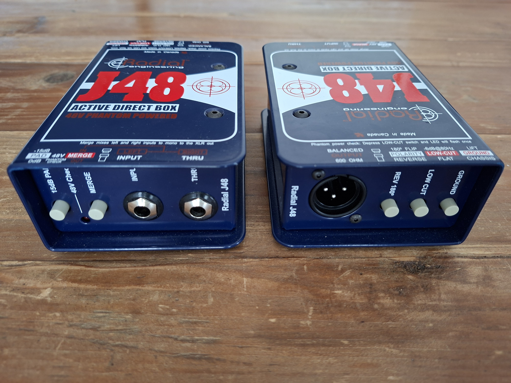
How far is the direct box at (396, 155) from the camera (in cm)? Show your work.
Endpoints: (266, 163), (502, 163)
Actual size: about 12.9 cm
Apparent size = 502 - 266 = 236 px
Focal length: about 340 px
Depth = focal length * actual size / apparent size = 340 * 12.9 / 236 = 18.6 cm
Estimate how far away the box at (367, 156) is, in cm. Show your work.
Endpoints: (265, 161), (502, 162)
Actual size: about 12.9 cm
Apparent size = sqrt((502 - 265)^2 + (162 - 161)^2) = 237 px
Depth = focal length * actual size / apparent size = 340 * 12.9 / 237 = 18.5 cm
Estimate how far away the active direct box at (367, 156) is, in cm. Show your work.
Endpoints: (266, 165), (504, 165)
Actual size: about 13.0 cm
Apparent size = 504 - 266 = 238 px
Depth = focal length * actual size / apparent size = 340 * 13.0 / 238 = 18.6 cm
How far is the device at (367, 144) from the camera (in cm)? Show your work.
Endpoints: (265, 163), (503, 163)
Actual size: about 12.9 cm
Apparent size = 503 - 265 = 238 px
Depth = focal length * actual size / apparent size = 340 * 12.9 / 238 = 18.4 cm
